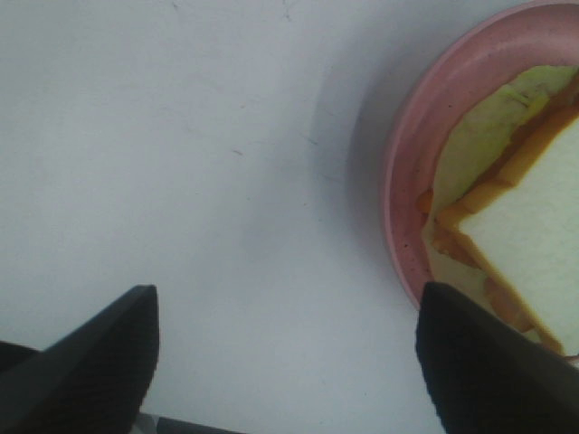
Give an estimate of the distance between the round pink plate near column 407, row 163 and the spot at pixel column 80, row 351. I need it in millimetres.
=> Roughly 221 mm
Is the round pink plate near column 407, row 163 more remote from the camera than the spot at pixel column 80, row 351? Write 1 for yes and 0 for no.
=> 1
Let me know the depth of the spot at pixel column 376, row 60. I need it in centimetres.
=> Roughly 27 cm
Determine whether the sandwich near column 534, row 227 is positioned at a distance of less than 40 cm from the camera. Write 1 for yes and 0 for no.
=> 1
